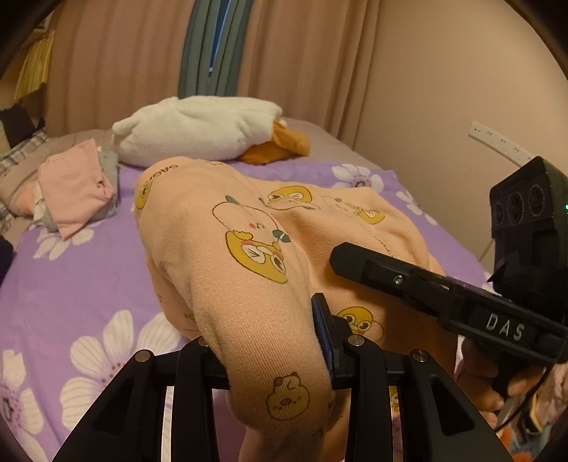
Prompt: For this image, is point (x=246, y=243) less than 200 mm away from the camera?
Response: yes

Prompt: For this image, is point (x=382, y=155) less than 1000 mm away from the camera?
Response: no

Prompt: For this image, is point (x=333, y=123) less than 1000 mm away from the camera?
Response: no

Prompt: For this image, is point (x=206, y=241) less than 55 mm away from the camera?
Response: no

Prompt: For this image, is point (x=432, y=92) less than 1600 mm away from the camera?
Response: yes

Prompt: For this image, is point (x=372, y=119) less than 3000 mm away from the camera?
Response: yes

